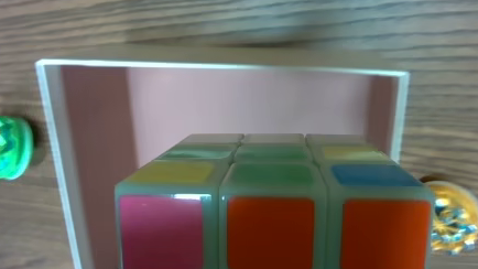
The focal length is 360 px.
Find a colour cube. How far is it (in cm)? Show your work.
Position in the image: (275, 221)
Edges: (119, 235), (428, 235)
Size in the image = 428 - 119 = 309 px
True size ≈ 5.4 cm
Depth = focal length · true size / size in the image = 360 · 5.4 / 309 = 6.3 cm
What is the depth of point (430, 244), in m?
0.063
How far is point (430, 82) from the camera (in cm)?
25.6
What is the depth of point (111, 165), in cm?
26.0
